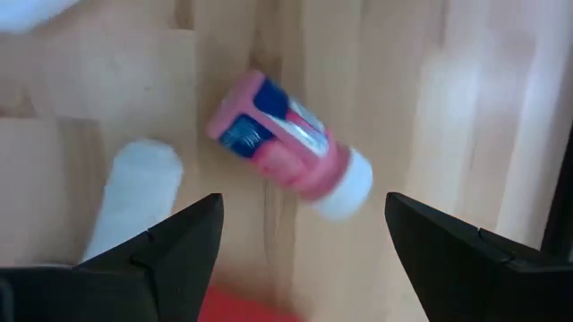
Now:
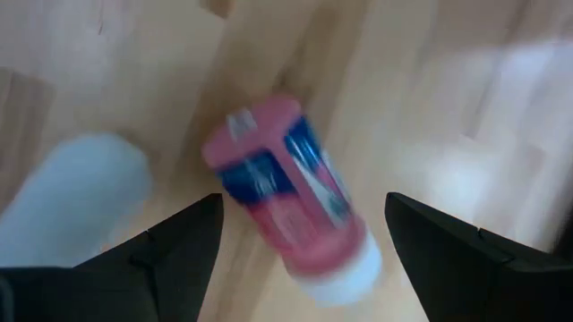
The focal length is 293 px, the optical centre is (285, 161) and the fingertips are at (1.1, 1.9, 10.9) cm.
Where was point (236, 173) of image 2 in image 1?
[230, 136]
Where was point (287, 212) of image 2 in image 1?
[277, 154]
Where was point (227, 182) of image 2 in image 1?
[228, 146]
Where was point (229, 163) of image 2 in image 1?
[223, 132]
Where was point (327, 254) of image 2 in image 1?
[321, 178]
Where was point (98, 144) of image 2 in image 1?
[138, 149]
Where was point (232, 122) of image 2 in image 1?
[224, 104]
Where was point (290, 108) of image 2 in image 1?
[255, 78]
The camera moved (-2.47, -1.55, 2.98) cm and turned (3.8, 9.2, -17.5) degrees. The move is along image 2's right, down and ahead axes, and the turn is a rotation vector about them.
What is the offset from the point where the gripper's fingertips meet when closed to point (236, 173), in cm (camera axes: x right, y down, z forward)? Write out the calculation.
Match in image 1: (230, 136)
Lens distortion: small
Corrected for the turn = (230, 136) rotated by (-3.8, -9.2, 17.5) degrees = (188, 131)
Parallax in x = 188 - 236 = -48 px
Pixels from centre = 188 - 285 = -97 px
Depth = (focal length × move right - pixels from centre × move ahead) / parallax = (293 × (-2.47) - (-97) × 2.98) / (-48) = (-723.71 - (-289.06)) / (-48) = -434.65 / (-48) = 9.1 cm
Right of the camera = (x - centre x) × depth / focal length = (236 - 285) × 9.1 / 293 = -1.5 cm
Down from the camera = (y - centre y) × depth / focal length = (173 - 161) × 9.1 / 293 = 0.4 cm
Offset = (right, down, depth) - fingertips = (-1.5, 0.4, 9.1) - (1.1, 1.9, 10.9) = (-2.6, -1.5, -1.8) cm
Is that point where the fingertips would close? no
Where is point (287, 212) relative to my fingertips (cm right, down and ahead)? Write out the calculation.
Match in image 1: (277, 154)
Lens distortion: small
Corrected for the turn = (277, 154) rotated by (-3.8, -9.2, 17.5) degrees = (230, 164)
Parallax in x = 230 - 287 = -57 px
Pixels from centre = 230 - 285 = -55 px
Depth = (focal length × move right - pixels from centre × move ahead) / parallax = (293 × (-2.47) - (-55) × 2.98) / (-57) = (-723.71 - (-163.9)) / (-57) = -559.81 / (-57) = 9.8 cm
Right of the camera = (x - centre x) × depth / focal length = (287 - 285) × 9.8 / 293 = 0.1 cm
Down from the camera = (y - centre y) × depth / focal length = (212 - 161) × 9.8 / 293 = 1.7 cm
Offset = (right, down, depth) - fingertips = (0.1, 1.7, 9.8) - (1.1, 1.9, 10.9) = (-1.0, -0.2, -1.1) cm
Is that point where the fingertips would close? yes
